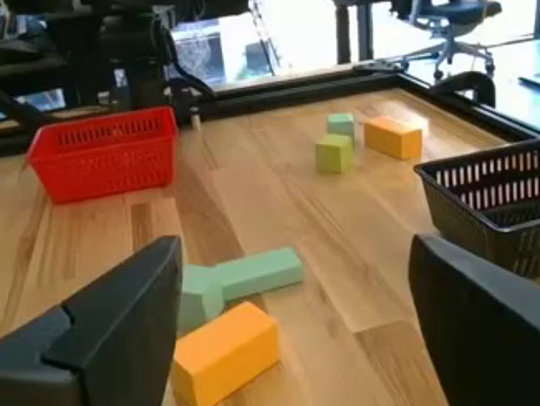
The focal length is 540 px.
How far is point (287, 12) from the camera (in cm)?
349.9
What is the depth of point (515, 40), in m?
3.820
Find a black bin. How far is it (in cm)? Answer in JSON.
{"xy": [534, 204], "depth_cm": 45.6}
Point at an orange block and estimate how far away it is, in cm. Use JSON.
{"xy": [229, 348], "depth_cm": 29.8}
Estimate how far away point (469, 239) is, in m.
0.385
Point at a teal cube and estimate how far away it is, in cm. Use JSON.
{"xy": [338, 121], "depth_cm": 63.9}
